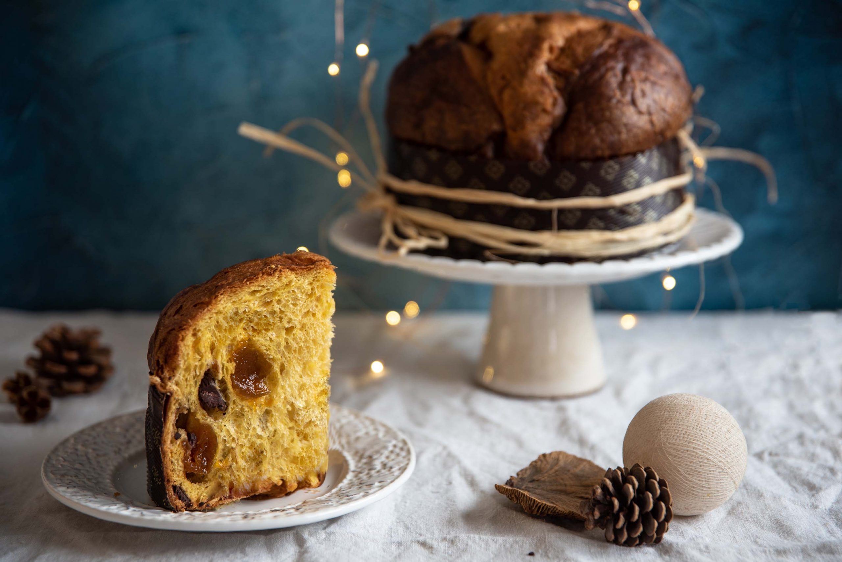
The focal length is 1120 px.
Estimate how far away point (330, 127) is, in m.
0.84
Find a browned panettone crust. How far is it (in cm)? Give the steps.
Position in the image: (538, 87)
Endpoints: (389, 87), (689, 90)
Size in pixels = √((689 − 389)² + (90 − 87)²) = 300 px
Real size ≈ 17.6 cm
Depth = focal length × real size ÷ size in pixels = 1120 × 17.6 ÷ 300 = 65.7 cm
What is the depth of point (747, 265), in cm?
86.2
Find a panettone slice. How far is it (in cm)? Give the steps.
Position in the image: (242, 385)
Endpoints: (196, 509), (287, 254)
Size in pixels = √((287 − 196)² + (509 − 254)²) = 271 px
Real size ≈ 13.3 cm
Depth = focal length × real size ÷ size in pixels = 1120 × 13.3 ÷ 271 = 55.0 cm
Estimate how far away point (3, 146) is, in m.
0.82
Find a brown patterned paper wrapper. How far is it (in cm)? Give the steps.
Position in the image: (537, 188)
Endpoints: (393, 193), (681, 191)
Size in pixels = √((681 − 393)² + (193 − 191)²) = 288 px
Real size ≈ 16.9 cm
Depth = focal length × real size ÷ size in pixels = 1120 × 16.9 ÷ 288 = 65.7 cm
